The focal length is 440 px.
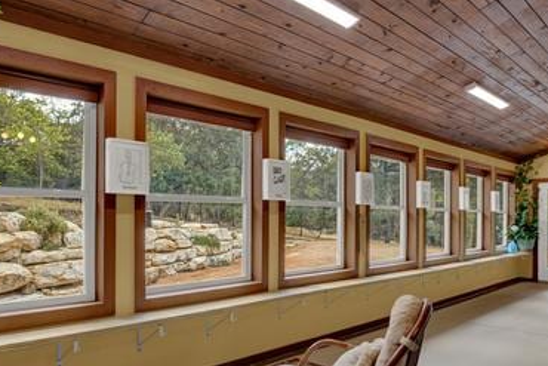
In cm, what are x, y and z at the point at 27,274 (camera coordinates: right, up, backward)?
(-159, -59, -263)

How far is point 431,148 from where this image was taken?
22.3 ft

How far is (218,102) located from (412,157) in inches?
143

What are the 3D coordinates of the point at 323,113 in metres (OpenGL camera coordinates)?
(0.49, 0.72, -4.83)

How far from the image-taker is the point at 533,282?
9.41 metres

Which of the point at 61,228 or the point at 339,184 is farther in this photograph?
the point at 339,184

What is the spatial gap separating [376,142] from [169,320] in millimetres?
3613

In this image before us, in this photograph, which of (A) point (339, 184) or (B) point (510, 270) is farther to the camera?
(B) point (510, 270)

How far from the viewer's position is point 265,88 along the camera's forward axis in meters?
4.13

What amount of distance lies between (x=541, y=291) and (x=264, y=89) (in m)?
7.02

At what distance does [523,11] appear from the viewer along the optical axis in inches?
153

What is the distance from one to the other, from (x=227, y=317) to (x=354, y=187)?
2.41 meters

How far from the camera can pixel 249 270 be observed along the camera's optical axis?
407cm

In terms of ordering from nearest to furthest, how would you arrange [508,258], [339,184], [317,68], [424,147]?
[317,68] → [339,184] → [424,147] → [508,258]

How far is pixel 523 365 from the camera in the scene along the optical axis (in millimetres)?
4274

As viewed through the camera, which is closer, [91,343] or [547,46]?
[91,343]

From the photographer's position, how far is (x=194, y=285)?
360cm

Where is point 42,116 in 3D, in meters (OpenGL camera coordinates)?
(-1.52, 0.44, -2.74)

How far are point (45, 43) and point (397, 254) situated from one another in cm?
516

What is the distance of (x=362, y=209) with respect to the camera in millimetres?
5387

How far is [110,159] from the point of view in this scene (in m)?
2.85

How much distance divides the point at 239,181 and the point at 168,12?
1655 mm

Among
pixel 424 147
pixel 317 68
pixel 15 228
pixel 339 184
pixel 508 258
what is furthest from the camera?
pixel 508 258
